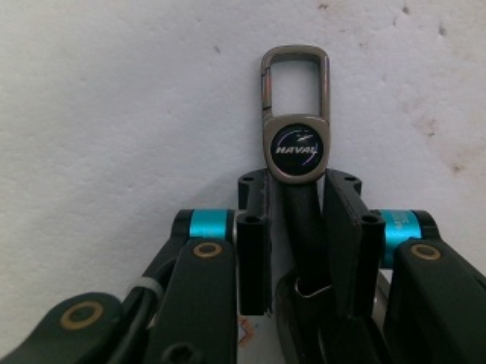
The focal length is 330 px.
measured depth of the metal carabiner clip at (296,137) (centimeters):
8.8
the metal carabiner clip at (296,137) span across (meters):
0.021
